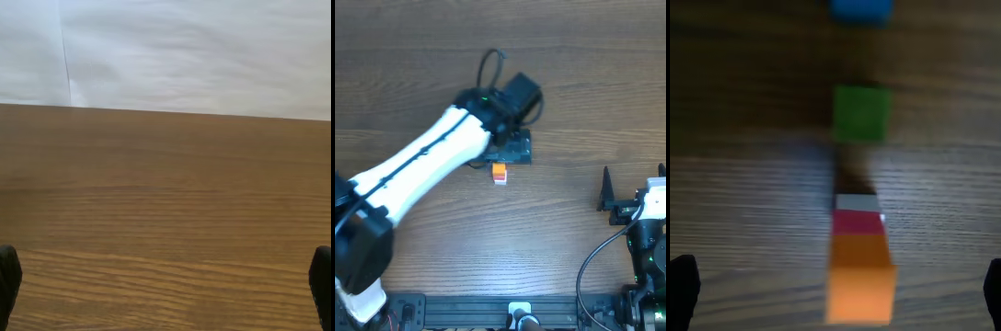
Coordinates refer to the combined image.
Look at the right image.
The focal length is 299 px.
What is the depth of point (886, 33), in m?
0.156
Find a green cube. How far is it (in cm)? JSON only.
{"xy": [862, 112], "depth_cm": 14.3}
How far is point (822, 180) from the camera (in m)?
0.182
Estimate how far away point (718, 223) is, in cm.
18.9
